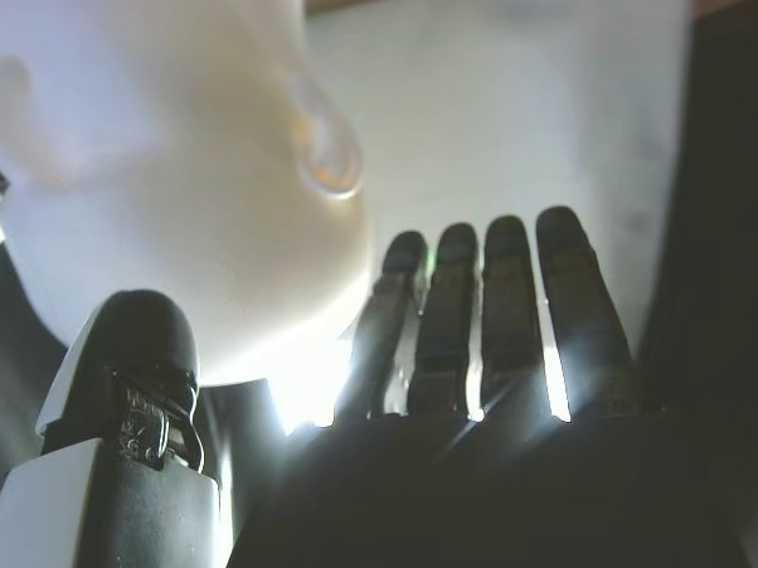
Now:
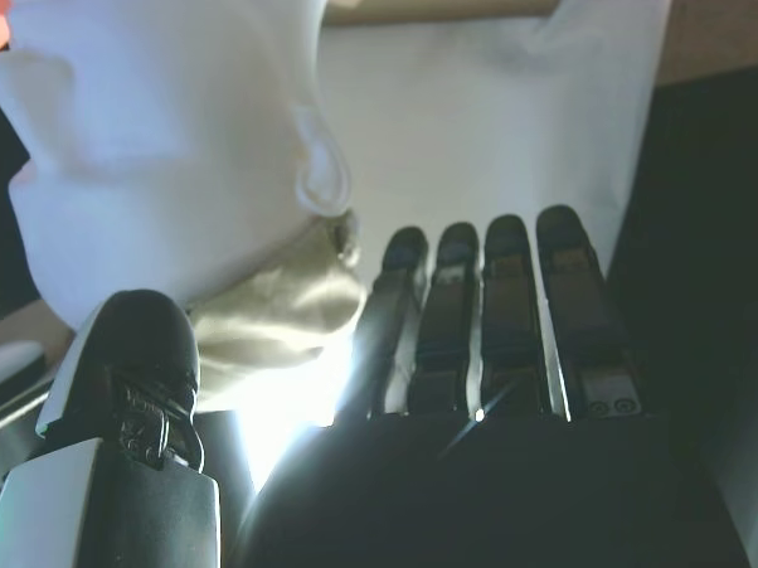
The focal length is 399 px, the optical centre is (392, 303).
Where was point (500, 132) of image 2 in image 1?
[523, 95]
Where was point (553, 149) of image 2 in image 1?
[584, 103]
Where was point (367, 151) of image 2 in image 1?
[381, 139]
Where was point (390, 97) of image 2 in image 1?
[399, 77]
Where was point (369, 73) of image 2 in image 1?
[373, 56]
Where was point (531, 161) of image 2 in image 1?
[562, 121]
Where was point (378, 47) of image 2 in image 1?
[379, 26]
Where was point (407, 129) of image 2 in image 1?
[421, 108]
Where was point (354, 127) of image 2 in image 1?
[365, 116]
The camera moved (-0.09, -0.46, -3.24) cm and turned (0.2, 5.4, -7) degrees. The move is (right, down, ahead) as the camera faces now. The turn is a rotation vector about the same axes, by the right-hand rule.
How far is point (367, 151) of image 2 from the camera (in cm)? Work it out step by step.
In image 1: (381, 139)
Lens distortion: small
Corrected for the turn = (381, 139) rotated by (-0.2, -5.4, 7) degrees = (363, 137)
Parallax in y = 137 - 151 = -14 px
Pixels from centre = 137 - 303 = -166 px
Depth = (focal length * move down - pixels from centre * move ahead) / parallax = (399 * (-0.46) - (-166) * (-3.24)) / (-14) = (-183.54 - 537.84) / (-14) = -721.38 / (-14) = 51.5 cm
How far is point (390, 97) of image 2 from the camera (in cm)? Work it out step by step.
In image 1: (399, 77)
Lens distortion: small
Corrected for the turn = (399, 77) rotated by (-0.2, -5.4, 7) degrees = (389, 79)
Parallax in y = 79 - 97 = -18 px
Pixels from centre = 79 - 303 = -224 px
Depth = (focal length * move down - pixels from centre * move ahead) / parallax = (399 * (-0.46) - (-224) * (-3.24)) / (-18) = (-183.54 - 725.76) / (-18) = -909.3 / (-18) = 50.5 cm
